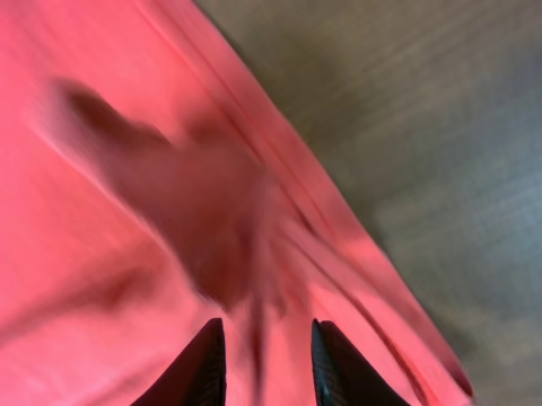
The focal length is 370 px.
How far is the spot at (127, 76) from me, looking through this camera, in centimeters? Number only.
11.9
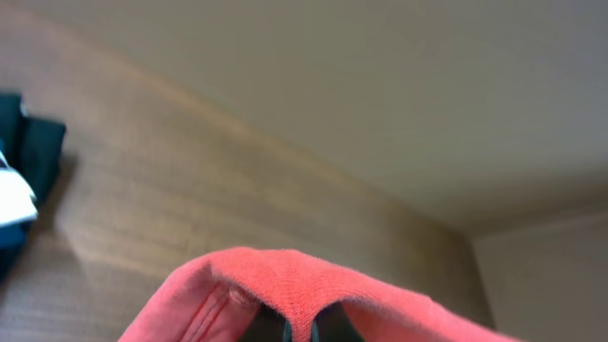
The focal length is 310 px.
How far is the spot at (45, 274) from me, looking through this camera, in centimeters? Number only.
38.2
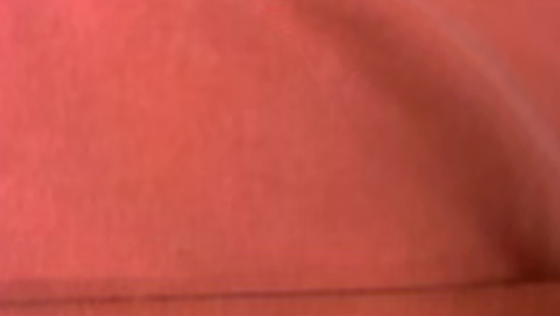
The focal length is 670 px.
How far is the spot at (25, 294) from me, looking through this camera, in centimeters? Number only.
11.5
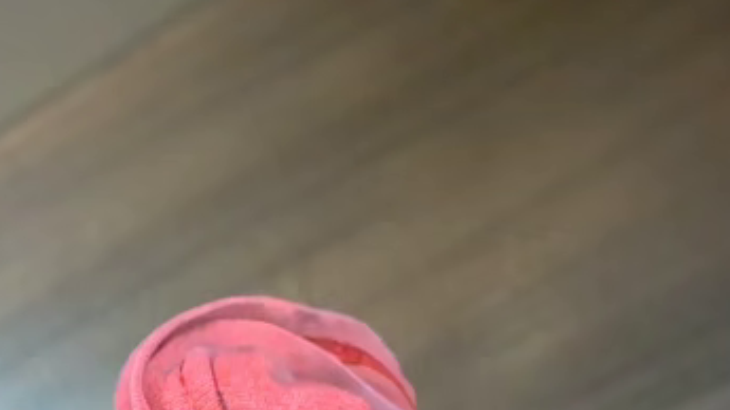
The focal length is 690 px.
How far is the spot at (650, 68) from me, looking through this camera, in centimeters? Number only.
53.9
